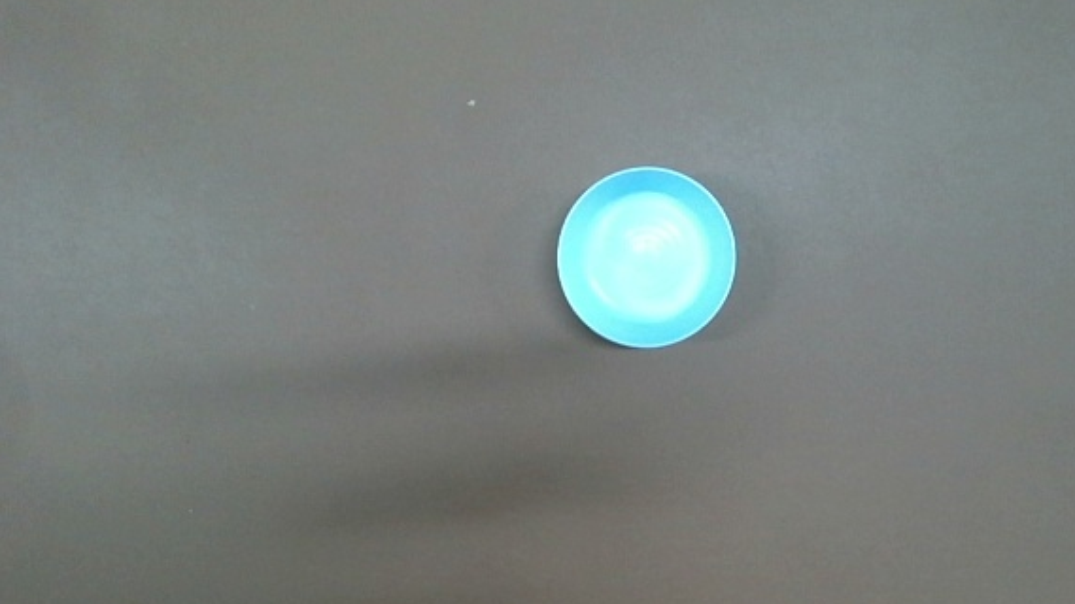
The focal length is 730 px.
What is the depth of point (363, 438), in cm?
56.9
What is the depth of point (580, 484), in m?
0.57
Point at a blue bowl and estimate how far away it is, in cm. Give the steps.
Position in the image: (647, 253)
Edges: (647, 168), (647, 346)
Span in the image = 346 - 168 = 178 px
True span ≈ 12.2 cm
Depth = focal length × true span / span in the image = 730 × 12.2 / 178 = 50.0 cm
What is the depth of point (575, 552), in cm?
57.8
